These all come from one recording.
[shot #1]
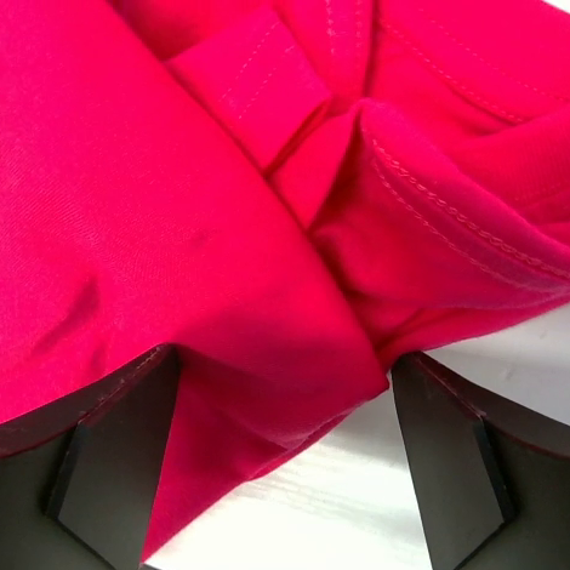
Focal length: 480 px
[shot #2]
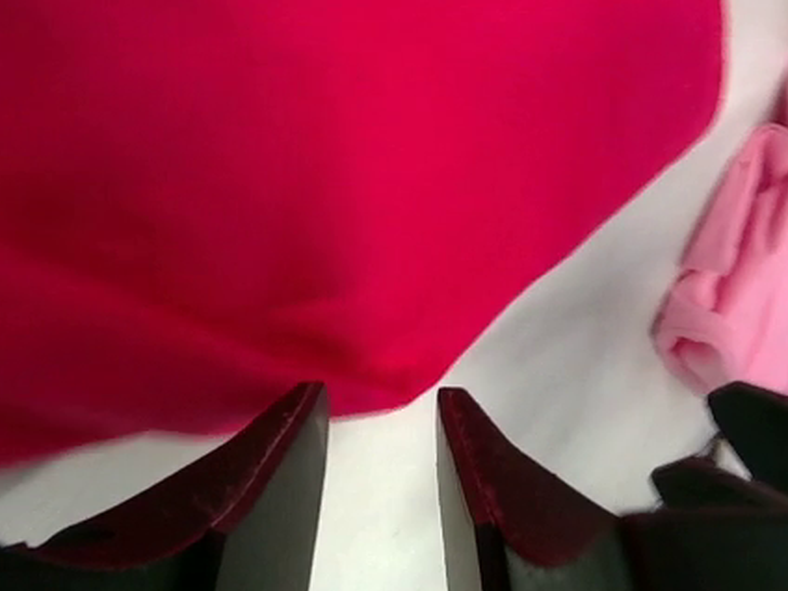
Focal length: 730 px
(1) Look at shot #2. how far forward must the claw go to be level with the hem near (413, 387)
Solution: roughly 2.7 cm
